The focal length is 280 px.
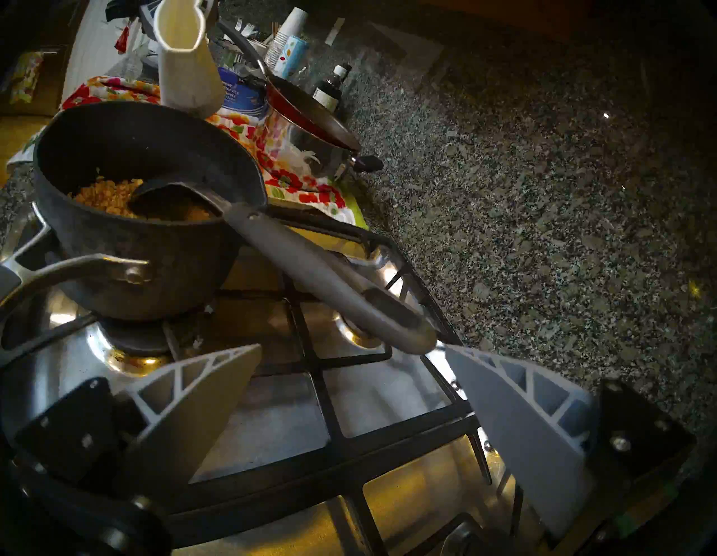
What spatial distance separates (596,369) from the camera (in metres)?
0.285

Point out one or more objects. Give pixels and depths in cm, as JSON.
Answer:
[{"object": "oats", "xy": [107, 196], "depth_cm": 17.6}, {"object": "spoon", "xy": [318, 272], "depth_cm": 11.2}]

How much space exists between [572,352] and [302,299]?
0.342 metres

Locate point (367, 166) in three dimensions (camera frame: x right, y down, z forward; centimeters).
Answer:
(2.4, -19.9, 48.9)

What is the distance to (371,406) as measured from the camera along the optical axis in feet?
0.774

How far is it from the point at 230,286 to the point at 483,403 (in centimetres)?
22.2

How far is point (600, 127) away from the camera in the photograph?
29.0 cm

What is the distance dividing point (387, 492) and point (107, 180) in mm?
329

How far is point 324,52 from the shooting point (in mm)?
923

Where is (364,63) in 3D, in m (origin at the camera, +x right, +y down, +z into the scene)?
(0.031, -0.612, 0.719)

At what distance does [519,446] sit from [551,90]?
495 millimetres

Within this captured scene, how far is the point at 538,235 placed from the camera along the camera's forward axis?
0.359 metres

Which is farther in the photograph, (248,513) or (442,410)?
(442,410)

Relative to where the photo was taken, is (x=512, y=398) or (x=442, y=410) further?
(x=442, y=410)

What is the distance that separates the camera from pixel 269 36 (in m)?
1.117

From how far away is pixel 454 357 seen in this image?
101 mm

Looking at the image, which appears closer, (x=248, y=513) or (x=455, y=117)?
(x=248, y=513)

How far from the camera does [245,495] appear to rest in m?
0.138
